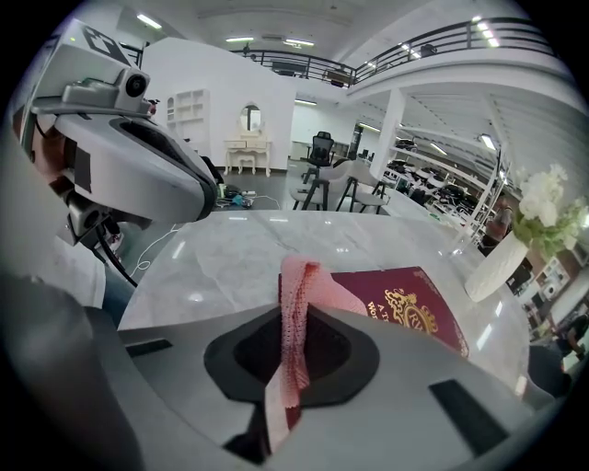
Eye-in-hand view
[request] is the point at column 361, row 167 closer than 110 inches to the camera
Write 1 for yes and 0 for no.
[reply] 1
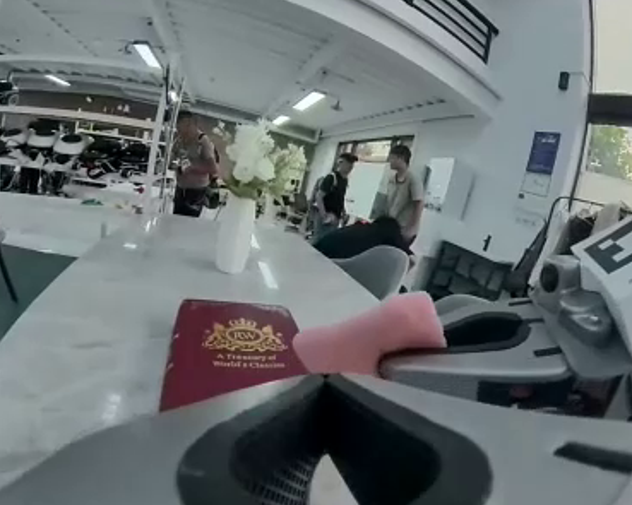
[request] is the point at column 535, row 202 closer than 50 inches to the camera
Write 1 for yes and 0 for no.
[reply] 0
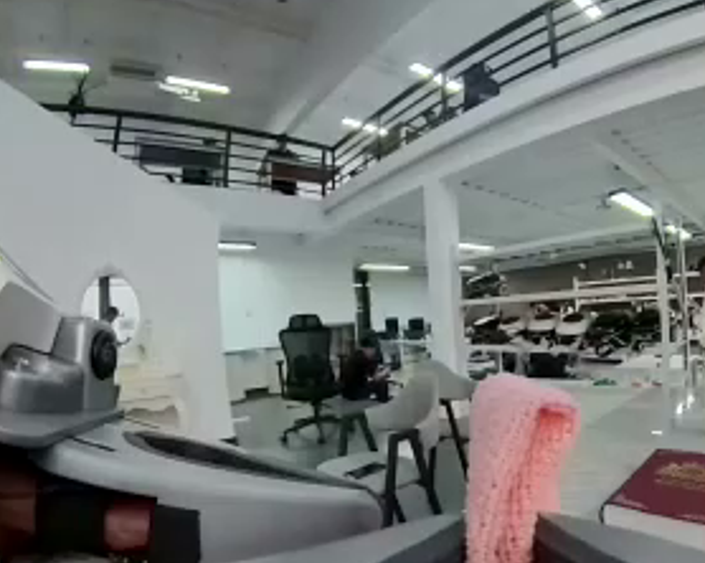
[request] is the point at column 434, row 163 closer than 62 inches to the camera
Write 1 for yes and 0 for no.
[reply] 0
